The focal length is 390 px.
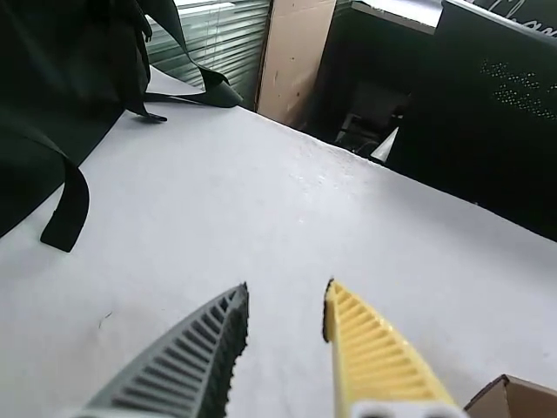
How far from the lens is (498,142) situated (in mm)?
502

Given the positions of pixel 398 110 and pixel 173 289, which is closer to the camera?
pixel 173 289

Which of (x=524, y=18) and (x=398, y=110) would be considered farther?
(x=398, y=110)

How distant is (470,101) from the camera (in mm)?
491

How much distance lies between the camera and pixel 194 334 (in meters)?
0.099

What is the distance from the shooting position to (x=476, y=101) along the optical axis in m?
0.486

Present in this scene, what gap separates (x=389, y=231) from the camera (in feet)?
1.291

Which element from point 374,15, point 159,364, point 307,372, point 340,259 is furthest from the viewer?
point 374,15

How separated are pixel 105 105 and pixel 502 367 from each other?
17.46 inches

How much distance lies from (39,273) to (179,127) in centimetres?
23.9

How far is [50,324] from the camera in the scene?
0.253 meters

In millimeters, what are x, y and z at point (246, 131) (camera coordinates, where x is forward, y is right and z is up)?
(490, -41, 98)

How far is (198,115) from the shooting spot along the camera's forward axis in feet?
1.631

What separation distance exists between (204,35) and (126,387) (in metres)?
0.793

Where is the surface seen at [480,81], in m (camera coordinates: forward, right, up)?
(0.468, 0.239, 0.152)

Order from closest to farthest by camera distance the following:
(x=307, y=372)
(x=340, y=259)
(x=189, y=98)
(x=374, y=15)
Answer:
1. (x=307, y=372)
2. (x=340, y=259)
3. (x=189, y=98)
4. (x=374, y=15)

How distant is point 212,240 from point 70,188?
0.119 metres

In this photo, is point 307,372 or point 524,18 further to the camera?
point 524,18

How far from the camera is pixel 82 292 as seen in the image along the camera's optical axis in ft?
0.902

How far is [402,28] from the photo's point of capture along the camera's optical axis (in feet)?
4.477

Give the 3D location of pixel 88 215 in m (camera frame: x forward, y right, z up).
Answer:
(0.331, -0.160, -0.005)

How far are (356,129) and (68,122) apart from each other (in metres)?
1.388

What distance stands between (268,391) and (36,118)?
11.59 inches
